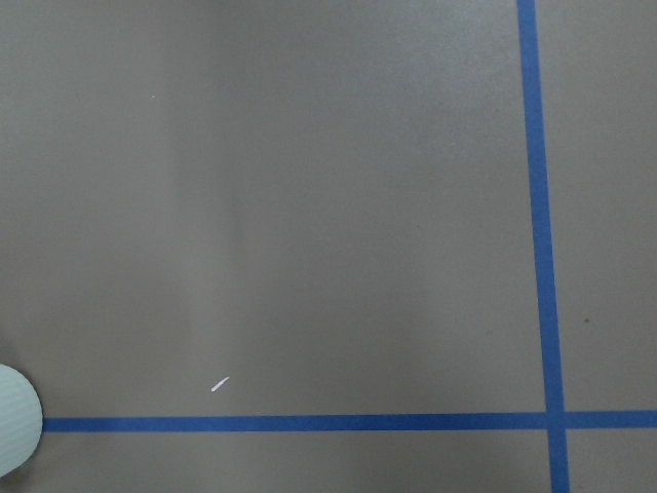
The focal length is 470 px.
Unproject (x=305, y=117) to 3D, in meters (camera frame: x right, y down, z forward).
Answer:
(-0.016, -0.082, 0.305)

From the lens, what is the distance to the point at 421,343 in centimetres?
29.0

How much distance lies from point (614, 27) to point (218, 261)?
10.95 inches

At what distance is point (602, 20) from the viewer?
27.5 centimetres

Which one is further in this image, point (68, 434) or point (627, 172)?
point (68, 434)

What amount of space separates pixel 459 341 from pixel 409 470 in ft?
0.279

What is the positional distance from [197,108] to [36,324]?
0.623 ft

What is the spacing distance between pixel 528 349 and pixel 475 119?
140mm

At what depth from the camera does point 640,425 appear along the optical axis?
0.879 feet

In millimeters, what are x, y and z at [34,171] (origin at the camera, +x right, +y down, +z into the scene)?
(-210, -53, 337)

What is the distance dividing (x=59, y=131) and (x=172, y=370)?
0.186 meters

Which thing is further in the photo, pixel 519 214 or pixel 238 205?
pixel 238 205

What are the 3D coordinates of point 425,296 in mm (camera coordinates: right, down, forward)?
(58, 31, 290)

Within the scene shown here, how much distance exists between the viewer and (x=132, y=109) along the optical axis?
325 mm

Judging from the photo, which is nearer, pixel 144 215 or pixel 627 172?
pixel 627 172

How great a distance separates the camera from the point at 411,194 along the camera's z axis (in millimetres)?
293

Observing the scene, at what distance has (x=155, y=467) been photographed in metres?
0.317

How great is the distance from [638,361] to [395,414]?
0.142 meters

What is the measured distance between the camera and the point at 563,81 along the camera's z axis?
27.9 cm

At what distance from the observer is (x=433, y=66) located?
0.291 meters

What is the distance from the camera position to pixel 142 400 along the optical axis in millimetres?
320
